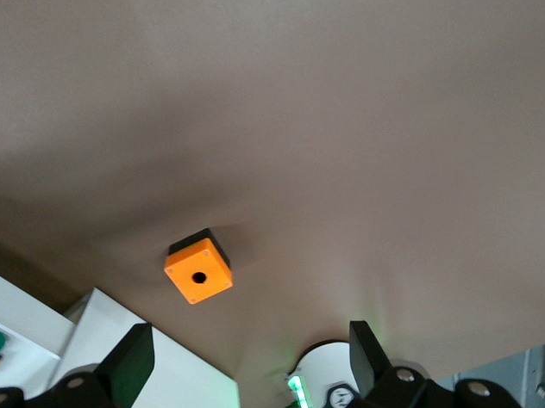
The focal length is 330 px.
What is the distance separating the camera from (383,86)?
18.59 inches

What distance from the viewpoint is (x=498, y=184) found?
576 mm

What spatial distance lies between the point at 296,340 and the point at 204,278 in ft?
0.904

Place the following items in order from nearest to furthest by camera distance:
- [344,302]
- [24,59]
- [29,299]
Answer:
[24,59] → [29,299] → [344,302]

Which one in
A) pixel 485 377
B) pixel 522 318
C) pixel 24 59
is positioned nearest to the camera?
pixel 24 59

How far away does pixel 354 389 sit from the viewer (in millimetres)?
594

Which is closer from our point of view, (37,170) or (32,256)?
(37,170)

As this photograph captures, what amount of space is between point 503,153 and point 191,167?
50.6 cm

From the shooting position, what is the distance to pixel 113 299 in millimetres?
546

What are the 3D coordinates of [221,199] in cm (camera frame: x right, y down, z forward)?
(-7.8, -0.7, 50.8)

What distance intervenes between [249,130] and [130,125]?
159 millimetres

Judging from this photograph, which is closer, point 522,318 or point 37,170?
point 37,170

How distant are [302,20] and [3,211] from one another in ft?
1.585

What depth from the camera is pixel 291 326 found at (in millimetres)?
646

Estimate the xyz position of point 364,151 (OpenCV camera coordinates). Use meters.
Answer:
(0.141, -0.080, 0.511)

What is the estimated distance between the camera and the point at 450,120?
510mm

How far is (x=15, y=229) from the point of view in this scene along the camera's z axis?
47.9 centimetres

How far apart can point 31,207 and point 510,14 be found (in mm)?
721

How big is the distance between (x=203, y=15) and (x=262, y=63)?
90mm

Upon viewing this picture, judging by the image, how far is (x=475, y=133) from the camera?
526mm

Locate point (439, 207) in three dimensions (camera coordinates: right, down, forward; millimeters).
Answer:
(291, 7, 578)

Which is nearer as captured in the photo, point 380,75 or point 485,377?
point 380,75

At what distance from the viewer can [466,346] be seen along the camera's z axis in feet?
2.488
